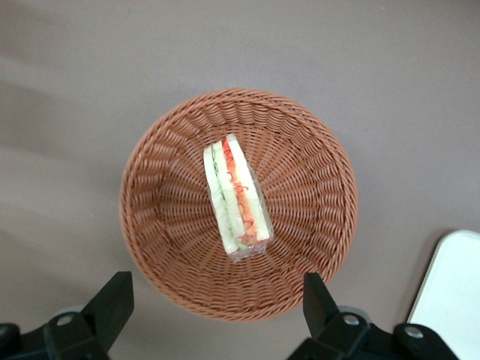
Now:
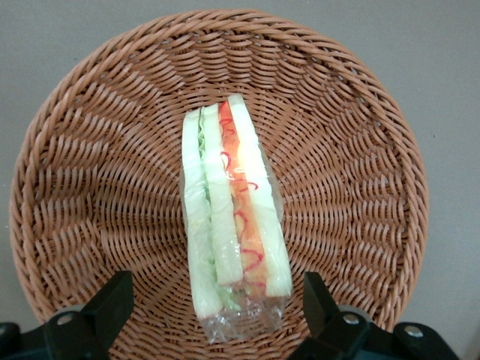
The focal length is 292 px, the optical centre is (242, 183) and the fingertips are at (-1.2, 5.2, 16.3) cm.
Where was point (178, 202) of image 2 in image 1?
[208, 202]
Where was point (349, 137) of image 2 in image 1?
[304, 144]
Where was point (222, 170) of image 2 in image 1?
[229, 182]
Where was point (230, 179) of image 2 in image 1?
[233, 187]
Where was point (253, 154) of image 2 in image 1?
[244, 171]
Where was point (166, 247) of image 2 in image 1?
[206, 229]
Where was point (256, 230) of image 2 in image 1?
[248, 210]
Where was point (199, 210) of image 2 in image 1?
[220, 205]
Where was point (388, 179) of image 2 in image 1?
[330, 167]
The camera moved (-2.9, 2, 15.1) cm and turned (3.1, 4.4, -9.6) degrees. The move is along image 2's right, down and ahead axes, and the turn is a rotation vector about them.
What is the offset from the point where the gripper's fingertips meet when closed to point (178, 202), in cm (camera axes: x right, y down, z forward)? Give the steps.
In image 1: (208, 202)
Lens distortion: small
Without the rotation = (208, 202) rotated by (-3.1, -4.4, 9.6) degrees = (181, 210)
Shift in y = 210 − 202 = 8 px, too small to triangulate
Depth ≈ 24.2 cm
Right of the camera = (x − centre x) × depth ÷ focal length = (178 − 242) × 24.2 ÷ 292 = -5.3 cm
Down from the camera = (y − centre y) × depth ÷ focal length = (202 − 183) × 24.2 ÷ 292 = 1.6 cm
From the fingertips = (right, down, depth) − fingertips = (-5.3, 1.6, 24.2) − (-1.2, 5.2, 16.3) = (-4.1, -3.6, 7.9) cm
If I closed now, would that point be between the fingertips? no
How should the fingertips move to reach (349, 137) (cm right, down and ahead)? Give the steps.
In image 1: (304, 144)
Lens distortion: small
Without the rotation = (304, 144) rotated by (-3.1, -4.4, 9.6) degrees = (285, 169)
Shift in x = 285 − 349 = -64 px
Pixels from centre = 285 − 242 = 43 px
Depth = (focal length × move right − pixels from centre × move ahead) ÷ shift = (292 × (-2.9) − 43 × 15.1) ÷ (-64) = (-846.8 − 649.3) ÷ (-64) = -1496.1 ÷ (-64) = 23.4 cm
Right of the camera = (x − centre x) × depth ÷ focal length = (349 − 242) × 23.4 ÷ 292 = 8.6 cm
Down from the camera = (y − centre y) × depth ÷ focal length = (137 − 183) × 23.4 ÷ 292 = -3.7 cm
From the fingertips = (right, down, depth) − fingertips = (8.6, -3.7, 23.4) − (-1.2, 5.2, 16.3) = (9.8, -8.9, 7.1) cm
If I closed now, would that point be between the fingertips? no
